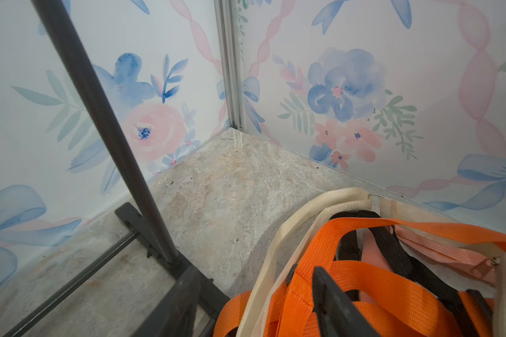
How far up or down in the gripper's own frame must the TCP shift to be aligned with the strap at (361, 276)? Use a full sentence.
The up/down offset of the strap at (361, 276) from the tool axis, in the end effector's frame, is 152 millimeters down.
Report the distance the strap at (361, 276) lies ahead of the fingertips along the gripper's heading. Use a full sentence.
Depth-wise, along the approach, the strap at (361, 276) lies in front of the fingers by 105 millimeters.
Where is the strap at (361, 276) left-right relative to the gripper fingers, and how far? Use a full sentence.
The off-center distance of the strap at (361, 276) from the gripper centerline is 135 millimeters to the right.
